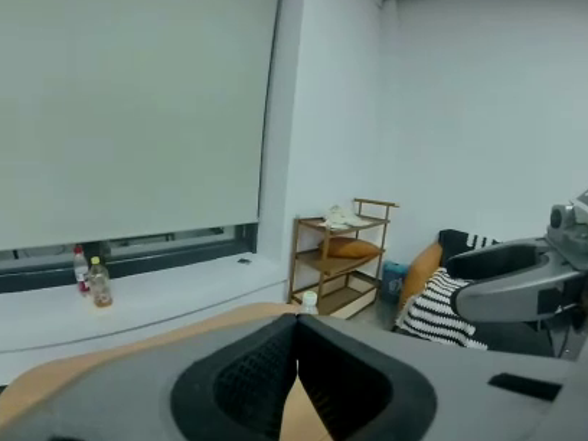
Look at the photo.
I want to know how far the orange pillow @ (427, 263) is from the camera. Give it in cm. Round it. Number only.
118

